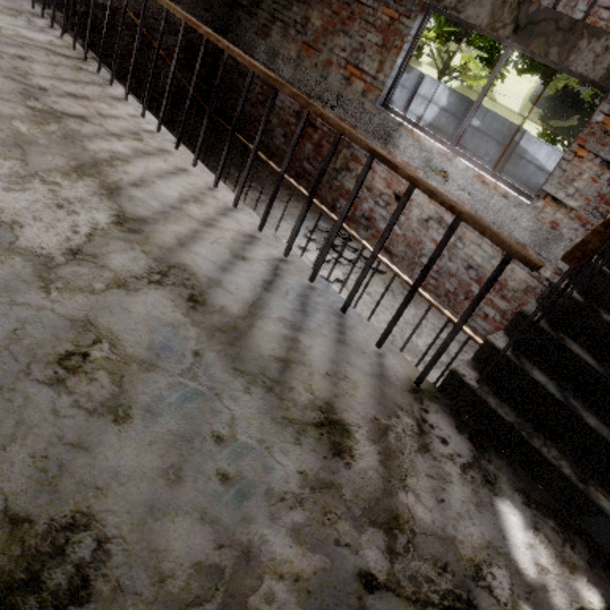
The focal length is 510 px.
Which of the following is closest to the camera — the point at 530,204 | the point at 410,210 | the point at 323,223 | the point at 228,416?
the point at 228,416

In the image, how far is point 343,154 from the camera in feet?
24.9

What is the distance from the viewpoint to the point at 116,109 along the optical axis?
366 cm

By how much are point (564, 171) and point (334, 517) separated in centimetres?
522

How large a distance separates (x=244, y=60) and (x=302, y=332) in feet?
5.37

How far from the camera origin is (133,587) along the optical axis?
133 centimetres

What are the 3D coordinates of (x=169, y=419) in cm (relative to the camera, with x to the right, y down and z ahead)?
(-47, 39, 176)

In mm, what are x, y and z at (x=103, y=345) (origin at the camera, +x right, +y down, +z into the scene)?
(-755, 146, 1896)

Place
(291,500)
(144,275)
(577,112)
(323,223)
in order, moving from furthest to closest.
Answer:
(577,112)
(323,223)
(144,275)
(291,500)

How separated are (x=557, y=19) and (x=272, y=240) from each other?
10.0 ft

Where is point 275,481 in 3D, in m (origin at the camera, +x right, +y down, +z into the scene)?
(-0.10, 0.59, 1.74)

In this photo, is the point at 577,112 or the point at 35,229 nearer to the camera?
the point at 35,229

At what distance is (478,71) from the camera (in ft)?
81.3

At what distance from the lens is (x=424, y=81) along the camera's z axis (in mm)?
23621

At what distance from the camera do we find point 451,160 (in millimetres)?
6434

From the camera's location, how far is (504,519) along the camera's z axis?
2013mm

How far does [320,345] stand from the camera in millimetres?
2411

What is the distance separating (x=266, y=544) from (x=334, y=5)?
7669 mm

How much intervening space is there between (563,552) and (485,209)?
491 centimetres

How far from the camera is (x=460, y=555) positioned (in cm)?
180

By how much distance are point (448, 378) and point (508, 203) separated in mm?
4286

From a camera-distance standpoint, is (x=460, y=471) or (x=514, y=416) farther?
(x=514, y=416)
